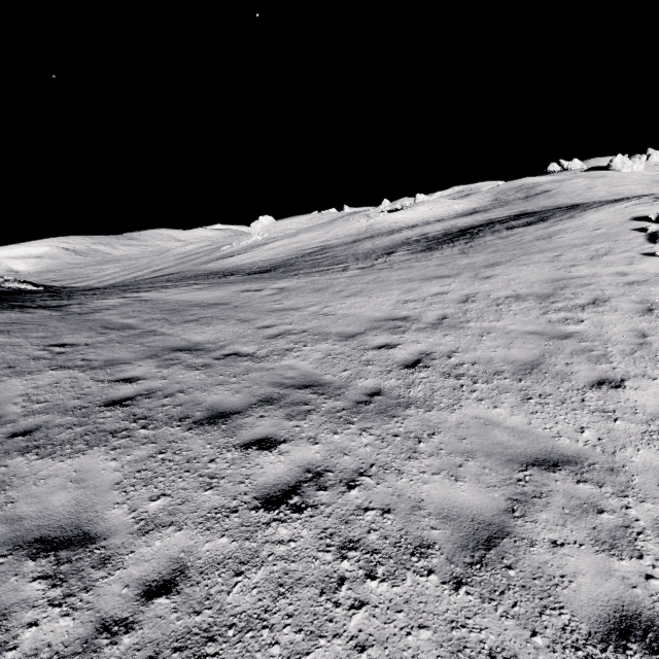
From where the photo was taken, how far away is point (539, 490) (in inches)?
154

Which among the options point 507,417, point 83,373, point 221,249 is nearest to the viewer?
point 507,417

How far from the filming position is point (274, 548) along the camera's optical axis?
334 centimetres

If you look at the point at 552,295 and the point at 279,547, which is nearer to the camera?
the point at 279,547

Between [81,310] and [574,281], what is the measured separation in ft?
63.9

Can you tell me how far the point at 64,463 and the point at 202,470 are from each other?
197 centimetres

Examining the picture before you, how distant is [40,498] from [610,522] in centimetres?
647

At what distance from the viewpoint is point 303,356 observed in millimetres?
7965

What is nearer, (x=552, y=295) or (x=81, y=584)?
(x=81, y=584)

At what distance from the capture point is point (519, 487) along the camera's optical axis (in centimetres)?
396

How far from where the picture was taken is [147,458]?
15.1 ft

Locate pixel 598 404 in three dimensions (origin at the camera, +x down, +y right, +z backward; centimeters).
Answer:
(119, 428, -524)

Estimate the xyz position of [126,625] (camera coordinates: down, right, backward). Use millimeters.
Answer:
(2460, -1690, -2738)

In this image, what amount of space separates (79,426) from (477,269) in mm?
12964

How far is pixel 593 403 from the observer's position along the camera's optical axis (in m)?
5.28

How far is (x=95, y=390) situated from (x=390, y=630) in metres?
6.73

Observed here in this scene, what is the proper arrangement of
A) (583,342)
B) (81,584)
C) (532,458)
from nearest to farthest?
1. (81,584)
2. (532,458)
3. (583,342)

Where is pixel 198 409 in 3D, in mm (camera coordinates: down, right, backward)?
(1417, -2331, -5852)

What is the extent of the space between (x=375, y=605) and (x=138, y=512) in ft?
9.07

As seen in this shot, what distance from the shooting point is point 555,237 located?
592 inches

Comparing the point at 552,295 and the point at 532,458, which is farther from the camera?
the point at 552,295

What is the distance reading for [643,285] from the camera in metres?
8.99

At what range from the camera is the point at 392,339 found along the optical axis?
27.2 ft
